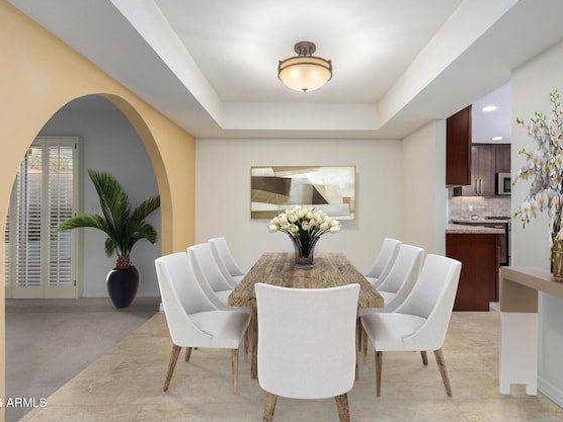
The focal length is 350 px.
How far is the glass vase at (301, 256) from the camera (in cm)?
294.7
